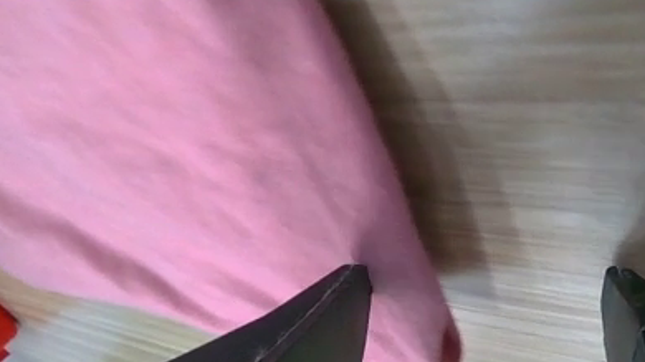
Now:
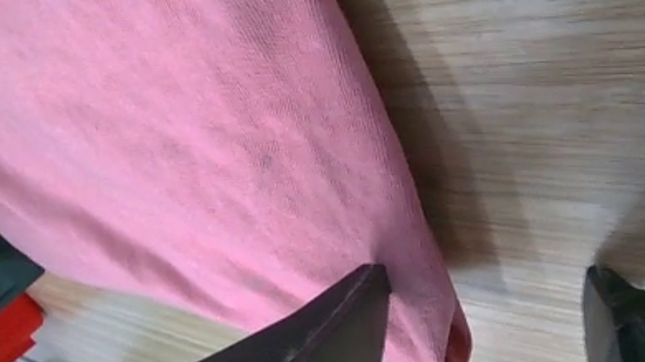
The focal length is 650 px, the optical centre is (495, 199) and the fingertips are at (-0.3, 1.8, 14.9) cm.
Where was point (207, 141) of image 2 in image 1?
[201, 157]
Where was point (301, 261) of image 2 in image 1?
[293, 273]
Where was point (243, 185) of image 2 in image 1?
[237, 200]
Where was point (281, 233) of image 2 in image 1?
[275, 247]
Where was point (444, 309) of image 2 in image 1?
[432, 313]
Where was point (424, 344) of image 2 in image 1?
[412, 347]
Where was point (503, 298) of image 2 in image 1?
[491, 302]
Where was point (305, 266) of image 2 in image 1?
[296, 278]
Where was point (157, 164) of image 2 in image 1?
[150, 179]
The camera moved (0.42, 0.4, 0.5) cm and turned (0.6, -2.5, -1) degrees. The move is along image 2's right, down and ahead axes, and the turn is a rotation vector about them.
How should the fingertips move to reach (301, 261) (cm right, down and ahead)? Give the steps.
In image 1: (293, 273)
Lens distortion: small
With the camera's turn undone = (293, 273) rotated by (-0.6, 2.5, 1) degrees = (322, 276)
Disparity in x = 322 − 301 = 21 px
Pixels from centre = 322 − 495 = -173 px
Depth = (focal length × move right − pixels from centre × move ahead) ÷ disparity = (650 × 0.42 − (-173) × 0.5) ÷ 21 = (273 − (-86.5)) ÷ 21 = 359.5 ÷ 21 = 17.1 cm
Right of the camera = (x − centre x) × depth ÷ focal length = (301 − 495) × 17.1 ÷ 650 = -5.1 cm
Down from the camera = (y − centre y) × depth ÷ focal length = (261 − 199) × 17.1 ÷ 650 = 1.6 cm
From the fingertips = (right, down, depth) − fingertips = (-5.1, 1.6, 17.1) − (-0.3, 1.8, 14.9) = (-4.8, -0.2, 2.2) cm
Between the fingers? maybe
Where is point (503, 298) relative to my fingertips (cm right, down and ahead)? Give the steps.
In image 1: (491, 302)
Lens distortion: small
With the camera's turn undone = (491, 302) rotated by (-0.6, 2.5, 1) degrees = (518, 309)
Disparity in x = 518 − 503 = 15 px
Pixels from centre = 518 − 495 = 23 px
Depth = (focal length × move right − pixels from centre × move ahead) ÷ disparity = (650 × 0.42 − 23 × 0.5) ÷ 15 = (273 − 11.5) ÷ 15 = 261.5 ÷ 15 = 17.4 cm
Right of the camera = (x − centre x) × depth ÷ focal length = (503 − 495) × 17.4 ÷ 650 = 0.2 cm
Down from the camera = (y − centre y) × depth ÷ focal length = (298 − 199) × 17.4 ÷ 650 = 2.7 cm
From the fingertips = (right, down, depth) − fingertips = (0.2, 2.7, 17.4) − (-0.3, 1.8, 14.9) = (0.5, 0.9, 2.5) cm
Between the fingers? no
